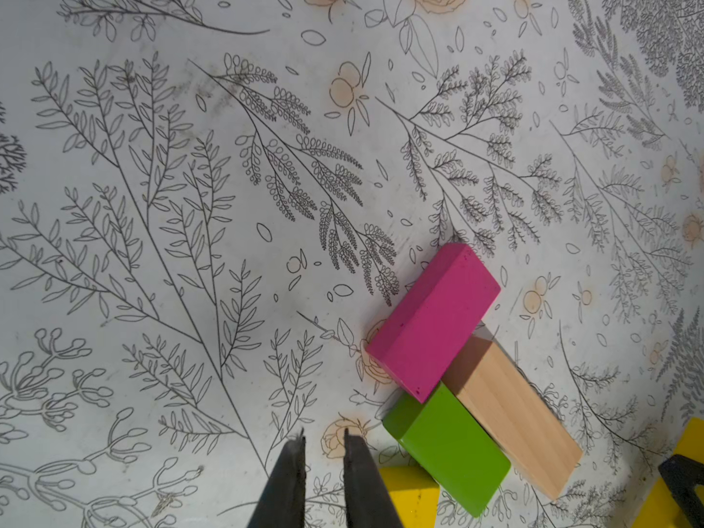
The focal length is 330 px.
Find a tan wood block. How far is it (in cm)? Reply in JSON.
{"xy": [482, 378], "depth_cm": 14.6}
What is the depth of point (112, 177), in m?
0.107
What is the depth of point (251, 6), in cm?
11.8
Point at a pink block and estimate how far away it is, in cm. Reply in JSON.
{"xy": [424, 334], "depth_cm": 13.6}
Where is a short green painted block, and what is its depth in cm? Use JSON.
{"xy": [434, 429], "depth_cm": 14.0}
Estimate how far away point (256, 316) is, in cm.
12.6
